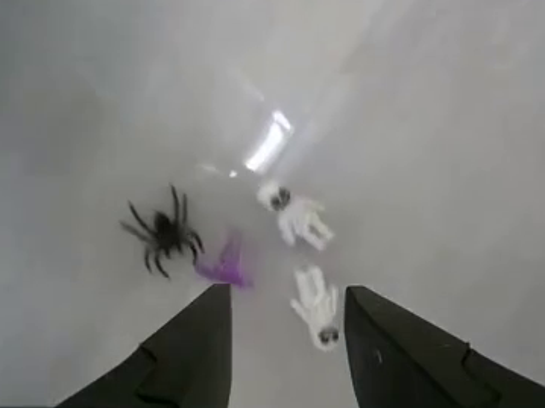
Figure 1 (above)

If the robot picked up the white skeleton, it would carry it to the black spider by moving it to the left in the frame.
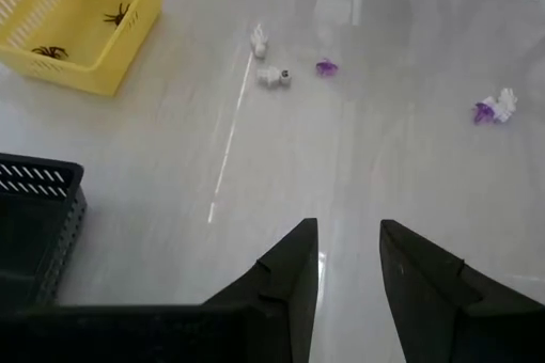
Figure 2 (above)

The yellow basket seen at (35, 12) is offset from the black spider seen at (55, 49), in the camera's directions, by 17 mm left, 34 mm up and 4 mm back.
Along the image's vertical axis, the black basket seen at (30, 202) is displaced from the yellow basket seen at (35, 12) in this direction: down.
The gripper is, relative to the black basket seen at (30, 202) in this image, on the right.
